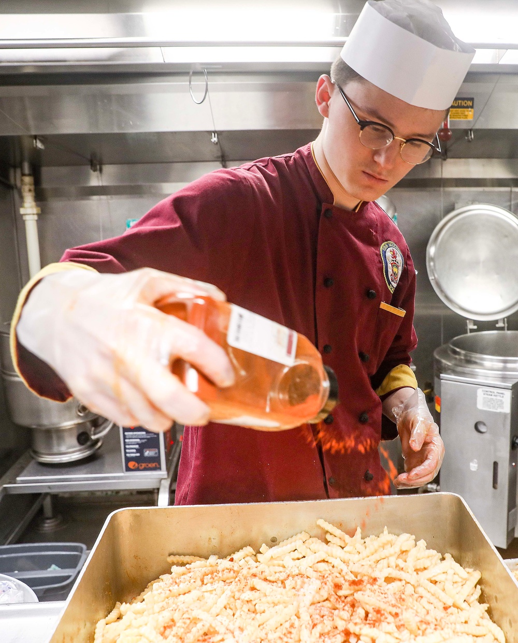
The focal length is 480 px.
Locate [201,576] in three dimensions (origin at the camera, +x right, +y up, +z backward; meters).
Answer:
(-0.14, -0.63, -1.18)

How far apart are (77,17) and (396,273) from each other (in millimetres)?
1721

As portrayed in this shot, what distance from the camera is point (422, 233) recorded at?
353cm

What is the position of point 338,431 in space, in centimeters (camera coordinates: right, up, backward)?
(24, -33, -143)

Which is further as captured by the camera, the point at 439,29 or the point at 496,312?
the point at 496,312

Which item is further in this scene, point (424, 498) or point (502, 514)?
point (502, 514)

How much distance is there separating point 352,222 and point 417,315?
2328mm

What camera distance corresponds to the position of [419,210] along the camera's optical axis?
351 centimetres

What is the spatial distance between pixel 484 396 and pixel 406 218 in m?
1.43

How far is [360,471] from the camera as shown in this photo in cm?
150

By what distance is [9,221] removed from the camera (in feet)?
10.9

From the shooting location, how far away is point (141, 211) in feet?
11.2

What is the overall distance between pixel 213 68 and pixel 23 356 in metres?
2.11

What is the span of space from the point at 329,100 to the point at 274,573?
1.24 m

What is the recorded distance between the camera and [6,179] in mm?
3250

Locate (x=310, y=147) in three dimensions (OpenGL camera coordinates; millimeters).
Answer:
(158, 534, -1476)

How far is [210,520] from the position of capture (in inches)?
49.8

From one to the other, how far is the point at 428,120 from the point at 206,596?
127 cm

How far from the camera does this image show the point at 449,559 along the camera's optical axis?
1.25 m

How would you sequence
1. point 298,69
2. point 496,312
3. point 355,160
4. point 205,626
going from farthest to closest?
1. point 496,312
2. point 298,69
3. point 355,160
4. point 205,626

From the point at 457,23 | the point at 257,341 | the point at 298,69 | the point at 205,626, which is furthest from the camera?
the point at 298,69

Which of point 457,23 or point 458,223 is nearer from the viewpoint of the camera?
point 457,23

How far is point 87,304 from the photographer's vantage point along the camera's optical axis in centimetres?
62
